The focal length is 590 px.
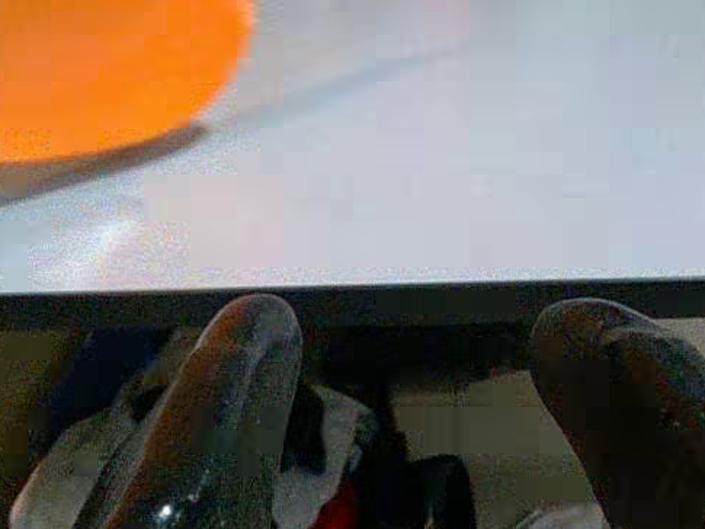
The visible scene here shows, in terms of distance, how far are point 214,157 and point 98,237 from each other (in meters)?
0.068

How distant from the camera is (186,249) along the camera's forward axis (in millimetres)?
217

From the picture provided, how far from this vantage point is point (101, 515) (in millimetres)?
58

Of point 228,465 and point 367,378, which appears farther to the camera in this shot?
point 367,378

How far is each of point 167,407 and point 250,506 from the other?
0.64 inches

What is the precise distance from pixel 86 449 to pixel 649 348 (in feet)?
2.455

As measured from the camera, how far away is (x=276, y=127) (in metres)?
0.293

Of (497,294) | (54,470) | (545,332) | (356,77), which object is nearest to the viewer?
(545,332)

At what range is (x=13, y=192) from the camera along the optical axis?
26.0 centimetres

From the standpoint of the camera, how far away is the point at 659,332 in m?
0.075

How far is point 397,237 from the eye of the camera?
0.694ft

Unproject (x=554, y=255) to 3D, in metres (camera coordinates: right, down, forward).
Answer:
(0.068, -0.003, 0.196)

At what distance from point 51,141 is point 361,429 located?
595mm

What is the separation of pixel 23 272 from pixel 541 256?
0.181 meters

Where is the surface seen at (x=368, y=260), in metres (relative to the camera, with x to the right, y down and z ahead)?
(0.006, -0.001, 0.202)

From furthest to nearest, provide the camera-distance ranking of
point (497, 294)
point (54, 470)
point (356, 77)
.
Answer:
point (54, 470), point (356, 77), point (497, 294)

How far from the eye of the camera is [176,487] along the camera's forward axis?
0.058 metres

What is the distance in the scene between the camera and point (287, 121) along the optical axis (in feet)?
0.981

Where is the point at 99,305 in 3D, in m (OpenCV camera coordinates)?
(-0.085, 0.014, 0.202)

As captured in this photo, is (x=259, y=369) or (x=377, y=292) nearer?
(x=259, y=369)

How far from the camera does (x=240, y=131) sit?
0.293 metres

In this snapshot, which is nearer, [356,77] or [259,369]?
[259,369]

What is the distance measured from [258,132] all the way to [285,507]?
502 mm
